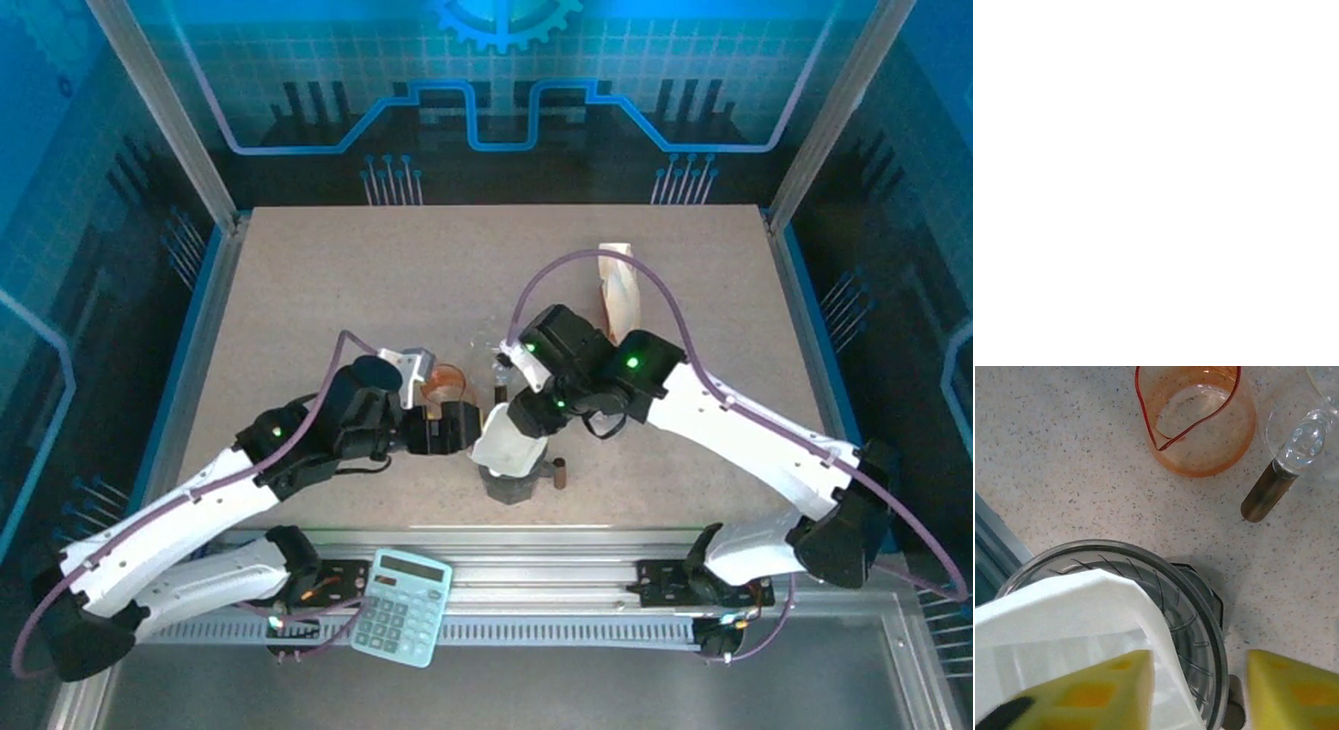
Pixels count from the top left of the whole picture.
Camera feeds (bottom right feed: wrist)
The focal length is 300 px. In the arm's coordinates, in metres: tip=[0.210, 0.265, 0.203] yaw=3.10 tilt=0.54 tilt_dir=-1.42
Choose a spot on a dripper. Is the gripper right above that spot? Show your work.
Dripper: at (1193, 596)
Where the gripper would land: (1205, 645)
Offset right in the picture ≈ -0.004 m
Offset up in the picture ≈ 0.020 m
Picture right, in the arm's axes = (cos(yaw), sin(yaw)) = (cos(3.10), sin(3.10)) = (-0.999, 0.042)
Picture up, in the arm's axes = (-sin(yaw), cos(yaw)) = (-0.042, -0.999)
Move = offset right × picture right + offset up × picture up = -0.004 × (-0.999, 0.042) + 0.020 × (-0.042, -0.999) = (0.003, -0.020) m
Goal = tip + move = (0.210, 0.265) + (0.003, -0.020) = (0.213, 0.245) m
Length of the move = √(0.003² + (-0.020)²) = 0.02022 m
Lined up (within 0.02 m)? 0.02022 ≥ 0.02, so no
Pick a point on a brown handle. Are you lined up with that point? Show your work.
Brown handle: at (1267, 494)
Where the gripper would land: (1205, 645)
Offset right in the picture ≈ 0.037 m
Offset up in the picture ≈ 0.084 m
Picture right, in the arm's axes = (cos(yaw), sin(yaw)) = (cos(3.10), sin(3.10)) = (-0.999, 0.042)
Picture up, in the arm's axes = (-sin(yaw), cos(yaw)) = (-0.042, -0.999)
Move = offset right × picture right + offset up × picture up = 0.037 × (-0.999, 0.042) + 0.084 × (-0.042, -0.999) = (-0.040, -0.082) m
Goal = tip + move = (0.210, 0.265) + (-0.040, -0.082) = (0.170, 0.183) m
Length of the move = √((-0.040)² + (-0.082)²) = 0.091 m
Lined up (within 0.02 m)? 0.091 ≥ 0.02, so no
